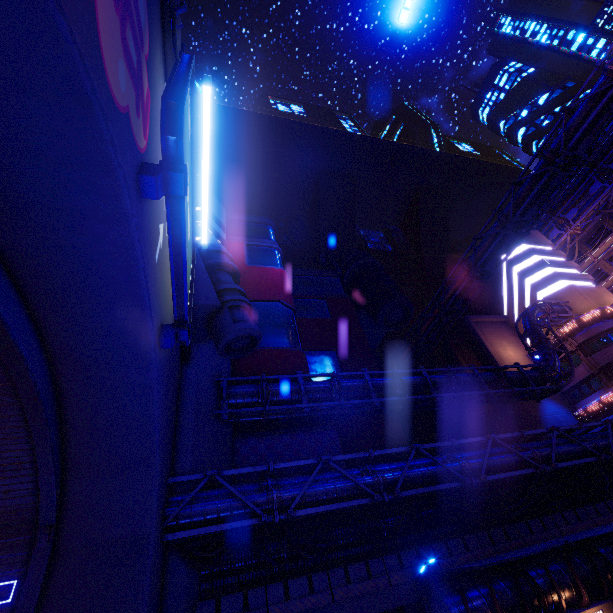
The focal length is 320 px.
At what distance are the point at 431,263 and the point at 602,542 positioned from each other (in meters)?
61.7

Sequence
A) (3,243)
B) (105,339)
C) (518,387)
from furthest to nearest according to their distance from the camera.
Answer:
(518,387), (105,339), (3,243)

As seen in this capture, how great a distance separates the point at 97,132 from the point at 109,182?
1.04 meters

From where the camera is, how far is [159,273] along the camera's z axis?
30.5 ft

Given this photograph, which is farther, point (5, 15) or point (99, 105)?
point (99, 105)

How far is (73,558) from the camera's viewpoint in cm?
916

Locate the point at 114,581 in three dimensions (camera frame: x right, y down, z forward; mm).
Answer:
(-5303, 7604, 9026)

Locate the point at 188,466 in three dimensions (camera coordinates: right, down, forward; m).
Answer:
(-5.64, 7.66, 15.53)

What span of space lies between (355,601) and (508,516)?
947 centimetres

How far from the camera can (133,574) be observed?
9205 mm

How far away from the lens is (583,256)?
5350cm

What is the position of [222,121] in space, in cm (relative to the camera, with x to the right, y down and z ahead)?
(-1572, -3485, 6018)

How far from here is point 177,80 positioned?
7292 millimetres

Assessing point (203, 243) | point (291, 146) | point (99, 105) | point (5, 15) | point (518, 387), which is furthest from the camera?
point (291, 146)

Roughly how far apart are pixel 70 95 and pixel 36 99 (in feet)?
1.46

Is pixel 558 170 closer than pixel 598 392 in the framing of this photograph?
Yes

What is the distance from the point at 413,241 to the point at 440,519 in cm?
6774

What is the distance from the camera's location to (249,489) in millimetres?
14371

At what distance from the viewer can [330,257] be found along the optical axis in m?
47.8

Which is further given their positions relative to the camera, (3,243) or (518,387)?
(518,387)

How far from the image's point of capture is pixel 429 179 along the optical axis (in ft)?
244

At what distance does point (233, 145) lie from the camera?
61.2 m

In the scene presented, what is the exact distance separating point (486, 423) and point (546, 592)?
2488cm
